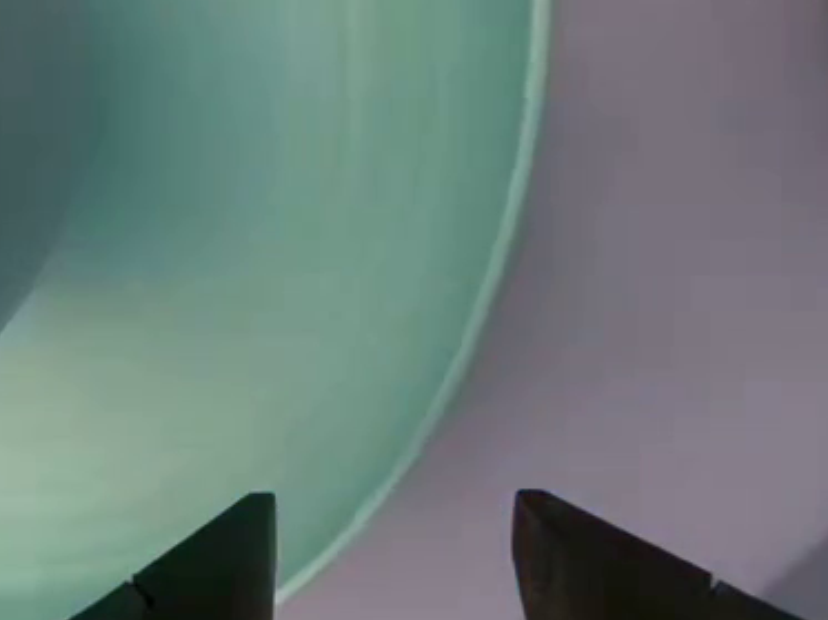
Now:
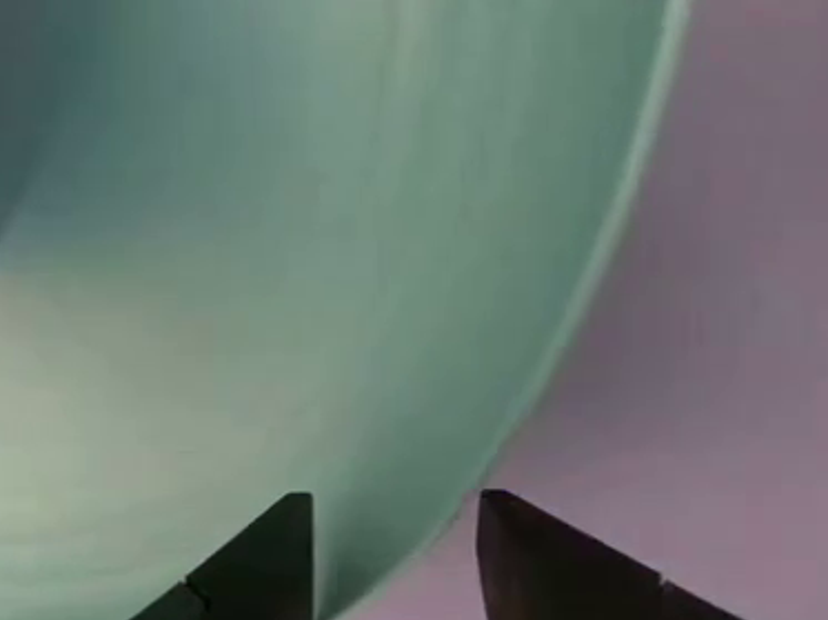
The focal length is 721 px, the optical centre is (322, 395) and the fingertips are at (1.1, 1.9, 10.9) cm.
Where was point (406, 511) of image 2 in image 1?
[358, 480]
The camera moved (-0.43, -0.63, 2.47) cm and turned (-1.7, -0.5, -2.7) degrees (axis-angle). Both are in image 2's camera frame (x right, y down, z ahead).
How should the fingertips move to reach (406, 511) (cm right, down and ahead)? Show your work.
Match in image 1: (358, 480)
Lens distortion: small
With the camera's turn undone = (358, 480) rotated by (1.7, 0.5, 2.7) degrees = (361, 460)
Parallax in y = 460 - 511 = -51 px
Pixels from centre = 460 - 395 = 65 px
Depth = (focal length * move down - pixels from centre * move ahead) / parallax = (721 * (-0.63) - 65 * 2.47) / (-51) = (-454.23 - 160.55) / (-51) = -614.78 / (-51) = 12.1 cm
Right of the camera = (x - centre x) * depth / focal length = (406 - 322) * 12.1 / 721 = 1.4 cm
Down from the camera = (y - centre y) * depth / focal length = (511 - 395) * 12.1 / 721 = 1.9 cm
Offset = (right, down, depth) - fingertips = (1.4, 1.9, 12.1) - (1.1, 1.9, 10.9) = (0.3, 0.0, 1.2) cm
Between the fingers? maybe
